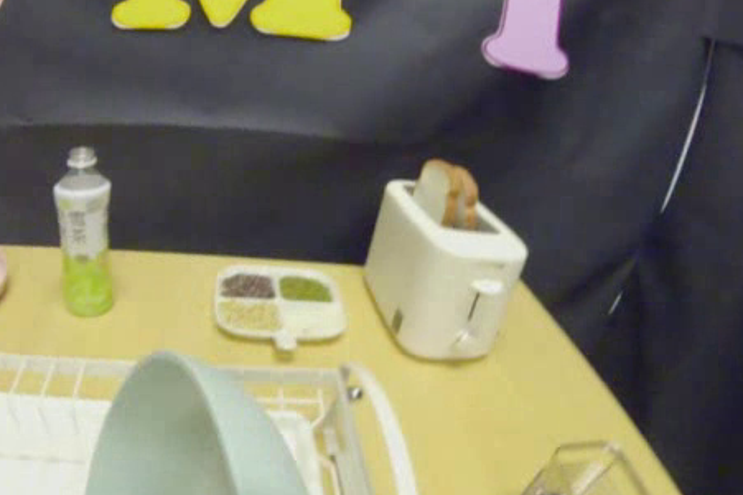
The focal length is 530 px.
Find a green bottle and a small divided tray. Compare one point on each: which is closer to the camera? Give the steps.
Green bottle: pixel (83, 236), depth ≈ 55.9 cm
Small divided tray: pixel (279, 304), depth ≈ 67.6 cm
Depths: 55.9 < 67.6
Answer: green bottle
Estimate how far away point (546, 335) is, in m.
0.733
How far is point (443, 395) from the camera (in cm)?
58.2
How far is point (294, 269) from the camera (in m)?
0.761
